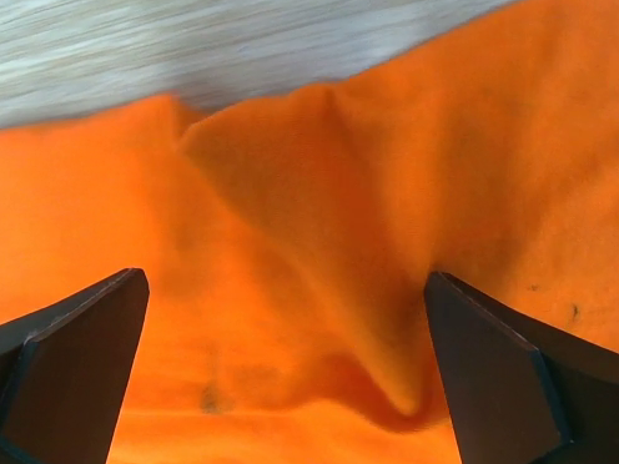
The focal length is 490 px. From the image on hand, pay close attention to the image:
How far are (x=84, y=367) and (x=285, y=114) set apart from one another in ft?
0.279

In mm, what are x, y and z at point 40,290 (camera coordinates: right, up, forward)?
(-103, -22, 182)

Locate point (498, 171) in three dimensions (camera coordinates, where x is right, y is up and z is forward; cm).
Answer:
(5.2, 1.7, 13.7)

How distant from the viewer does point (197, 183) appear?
0.155 metres

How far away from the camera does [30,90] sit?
0.523 ft

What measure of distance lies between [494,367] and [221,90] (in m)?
0.106

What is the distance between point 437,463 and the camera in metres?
0.174

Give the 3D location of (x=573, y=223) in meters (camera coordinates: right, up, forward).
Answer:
(0.073, 0.002, 0.138)

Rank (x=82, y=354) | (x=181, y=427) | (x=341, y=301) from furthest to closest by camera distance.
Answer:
(x=181, y=427) → (x=341, y=301) → (x=82, y=354)

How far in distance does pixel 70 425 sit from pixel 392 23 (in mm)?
125

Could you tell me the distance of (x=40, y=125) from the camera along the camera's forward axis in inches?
6.38

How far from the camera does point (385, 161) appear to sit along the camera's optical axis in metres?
0.141

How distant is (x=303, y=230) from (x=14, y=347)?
85 millimetres

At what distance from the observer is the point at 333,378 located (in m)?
0.168

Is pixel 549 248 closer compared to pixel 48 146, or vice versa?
pixel 549 248

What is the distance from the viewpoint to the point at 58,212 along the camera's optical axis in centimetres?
16.9

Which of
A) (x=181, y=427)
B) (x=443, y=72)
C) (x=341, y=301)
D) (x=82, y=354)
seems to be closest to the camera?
(x=82, y=354)

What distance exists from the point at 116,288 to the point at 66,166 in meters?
0.062

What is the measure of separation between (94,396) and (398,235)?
3.66 inches

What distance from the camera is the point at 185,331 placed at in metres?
0.176

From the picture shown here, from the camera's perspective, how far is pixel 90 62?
152 millimetres

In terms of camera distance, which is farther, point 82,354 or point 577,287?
point 577,287

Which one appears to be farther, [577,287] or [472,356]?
[577,287]
